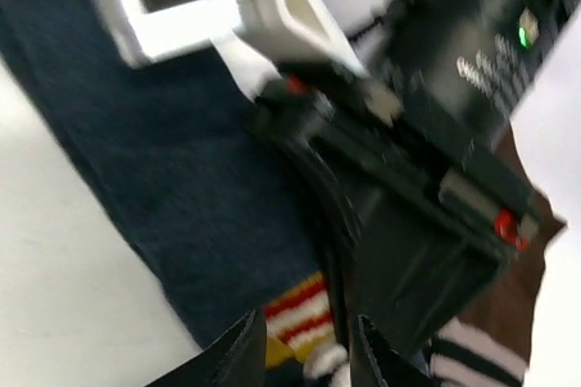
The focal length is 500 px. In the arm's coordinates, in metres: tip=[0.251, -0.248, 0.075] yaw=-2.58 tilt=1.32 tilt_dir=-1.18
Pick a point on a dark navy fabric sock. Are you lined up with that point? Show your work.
Dark navy fabric sock: pixel (155, 139)
Where the gripper would land if lowered straight down: (224, 357)
Gap right in the image ~ -0.041 m
Gap up in the image ~ 0.078 m
Image right, in the arm's axes = (cos(yaw), sin(yaw)) = (cos(-2.58), sin(-2.58)) = (-0.846, -0.533)
Image up, in the arm's axes = (-sin(yaw), cos(yaw)) = (0.533, -0.846)
Move = gap right * image right + gap up * image up = -0.041 * (-0.846, -0.533) + 0.078 * (0.533, -0.846) = (0.076, -0.044) m
New position = tip + move = (0.251, -0.248) + (0.076, -0.044) = (0.327, -0.292) m
Distance to move = sqrt(0.076**2 + (-0.044)**2) = 0.088 m
Lined up (within 0.02 m)? 0.088 >= 0.02, so no
